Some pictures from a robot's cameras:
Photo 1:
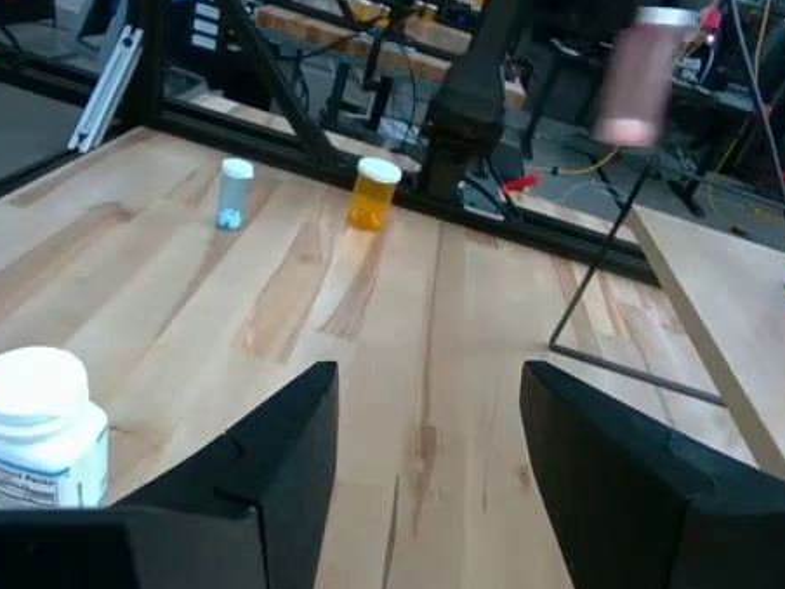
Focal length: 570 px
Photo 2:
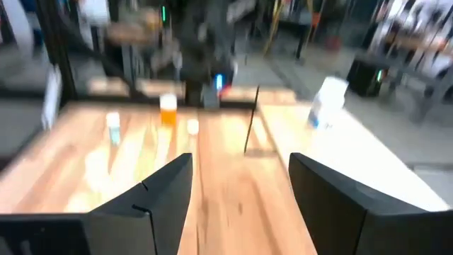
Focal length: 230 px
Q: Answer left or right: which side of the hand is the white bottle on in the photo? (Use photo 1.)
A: Left.
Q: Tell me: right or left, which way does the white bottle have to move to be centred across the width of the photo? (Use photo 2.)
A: Left.
